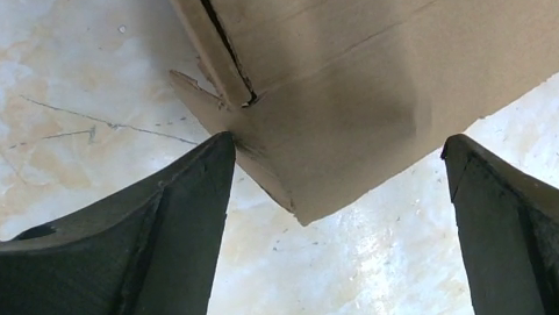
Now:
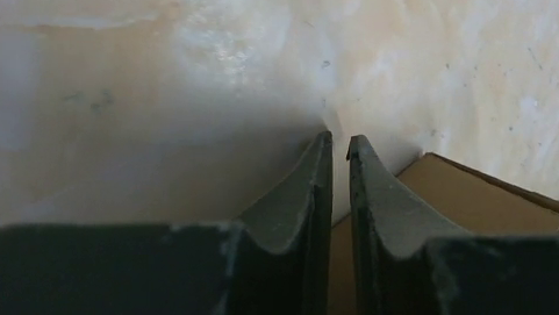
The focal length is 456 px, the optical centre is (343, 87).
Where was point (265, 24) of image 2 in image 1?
out of view
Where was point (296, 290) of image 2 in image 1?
on the gripper
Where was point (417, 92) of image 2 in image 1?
out of view
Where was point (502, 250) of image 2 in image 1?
on the gripper
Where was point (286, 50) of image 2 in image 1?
out of view
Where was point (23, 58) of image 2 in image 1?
out of view
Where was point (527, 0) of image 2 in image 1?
out of view
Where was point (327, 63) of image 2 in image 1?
out of view
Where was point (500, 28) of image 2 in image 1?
out of view
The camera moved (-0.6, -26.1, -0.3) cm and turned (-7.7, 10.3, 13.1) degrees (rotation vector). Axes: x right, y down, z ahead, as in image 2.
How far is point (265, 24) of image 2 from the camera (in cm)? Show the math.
In image 1: out of view, so can't triangulate
Depth by eye ≈ 12.5 cm
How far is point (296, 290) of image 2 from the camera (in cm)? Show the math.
In image 1: it moves with the camera, so can't triangulate
Depth by eye ≈ 6.2 cm
